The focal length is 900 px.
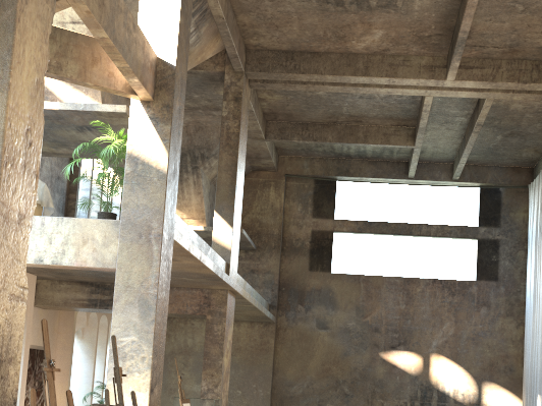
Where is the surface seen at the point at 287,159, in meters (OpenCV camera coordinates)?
(0.56, -1.41, 29.65)

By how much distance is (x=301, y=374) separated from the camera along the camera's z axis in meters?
28.4

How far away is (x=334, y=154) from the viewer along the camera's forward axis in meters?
29.0

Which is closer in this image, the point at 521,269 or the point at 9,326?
the point at 9,326

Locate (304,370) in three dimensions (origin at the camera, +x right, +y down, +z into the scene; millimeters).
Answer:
(1063, 5411, 28455)

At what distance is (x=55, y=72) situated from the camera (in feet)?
40.0

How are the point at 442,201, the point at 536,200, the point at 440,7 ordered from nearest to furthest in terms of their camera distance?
1. the point at 440,7
2. the point at 536,200
3. the point at 442,201

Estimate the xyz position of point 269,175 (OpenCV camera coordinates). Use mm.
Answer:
(-41, -876, 29596)

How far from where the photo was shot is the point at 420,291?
2861 centimetres

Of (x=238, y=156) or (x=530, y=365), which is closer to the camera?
(x=238, y=156)

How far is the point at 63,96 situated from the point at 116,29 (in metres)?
5.08

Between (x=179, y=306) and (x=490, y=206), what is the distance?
43.4ft

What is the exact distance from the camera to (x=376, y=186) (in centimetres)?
5871

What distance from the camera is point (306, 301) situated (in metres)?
28.9

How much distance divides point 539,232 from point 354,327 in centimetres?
660

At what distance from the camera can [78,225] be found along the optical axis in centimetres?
1310

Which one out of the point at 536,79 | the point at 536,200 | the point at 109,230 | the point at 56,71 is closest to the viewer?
the point at 56,71

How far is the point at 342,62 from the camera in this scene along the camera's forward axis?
2050cm

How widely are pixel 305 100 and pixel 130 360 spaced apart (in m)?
13.1

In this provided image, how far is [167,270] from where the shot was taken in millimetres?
12910

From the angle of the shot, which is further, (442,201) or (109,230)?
(442,201)

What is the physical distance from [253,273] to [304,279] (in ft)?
5.49

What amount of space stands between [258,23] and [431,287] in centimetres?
1254
